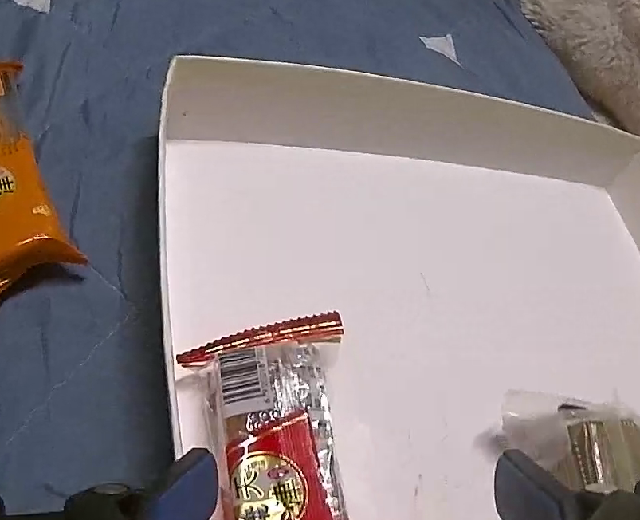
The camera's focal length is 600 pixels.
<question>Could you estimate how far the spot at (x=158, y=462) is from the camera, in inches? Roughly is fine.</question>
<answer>I'd say 8 in.</answer>
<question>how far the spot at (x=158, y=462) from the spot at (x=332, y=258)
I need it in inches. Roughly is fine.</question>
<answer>It's about 5 in.</answer>
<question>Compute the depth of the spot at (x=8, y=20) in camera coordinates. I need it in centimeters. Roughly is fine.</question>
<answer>Somewhere near 31 cm.</answer>
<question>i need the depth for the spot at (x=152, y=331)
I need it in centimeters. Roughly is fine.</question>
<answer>Maybe 23 cm.</answer>
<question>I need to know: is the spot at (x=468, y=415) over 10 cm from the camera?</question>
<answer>Yes</answer>
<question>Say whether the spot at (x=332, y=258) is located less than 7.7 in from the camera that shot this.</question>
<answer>No</answer>
